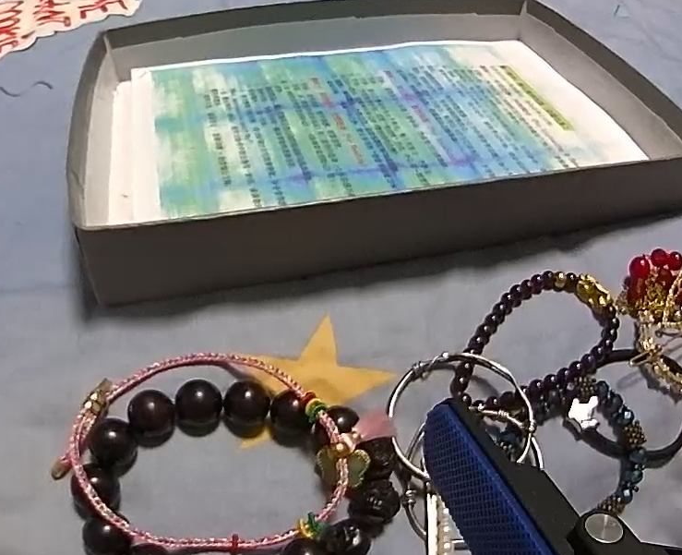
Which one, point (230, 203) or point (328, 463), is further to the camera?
point (230, 203)

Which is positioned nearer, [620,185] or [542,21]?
[620,185]

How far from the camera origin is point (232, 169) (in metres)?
0.253

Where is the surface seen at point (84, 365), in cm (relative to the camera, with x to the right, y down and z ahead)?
(-8.5, 3.1, 17.7)

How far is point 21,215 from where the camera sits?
22.4 centimetres

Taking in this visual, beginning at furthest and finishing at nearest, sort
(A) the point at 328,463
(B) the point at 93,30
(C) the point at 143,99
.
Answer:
1. (B) the point at 93,30
2. (C) the point at 143,99
3. (A) the point at 328,463

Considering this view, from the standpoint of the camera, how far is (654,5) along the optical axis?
525 millimetres

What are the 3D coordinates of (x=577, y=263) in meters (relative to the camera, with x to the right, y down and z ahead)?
(0.101, -0.005, 0.227)

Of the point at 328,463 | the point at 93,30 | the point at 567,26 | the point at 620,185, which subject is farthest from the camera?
the point at 93,30

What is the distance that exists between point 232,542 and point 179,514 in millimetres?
18

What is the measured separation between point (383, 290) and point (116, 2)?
351 millimetres

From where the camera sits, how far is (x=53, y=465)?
15.2 cm

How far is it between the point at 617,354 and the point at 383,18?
25.1cm

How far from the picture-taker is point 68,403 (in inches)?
6.54

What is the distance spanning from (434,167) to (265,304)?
114 mm

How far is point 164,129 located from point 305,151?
0.075m

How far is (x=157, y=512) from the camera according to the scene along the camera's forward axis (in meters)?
0.152

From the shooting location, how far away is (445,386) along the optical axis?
0.194 metres

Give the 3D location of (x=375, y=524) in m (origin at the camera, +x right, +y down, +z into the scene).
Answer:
(0.013, 0.074, 0.162)

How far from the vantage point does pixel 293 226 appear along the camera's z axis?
0.617ft

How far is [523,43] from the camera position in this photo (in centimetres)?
37.5

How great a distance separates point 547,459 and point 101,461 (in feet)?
0.476

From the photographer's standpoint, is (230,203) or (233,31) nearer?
(230,203)
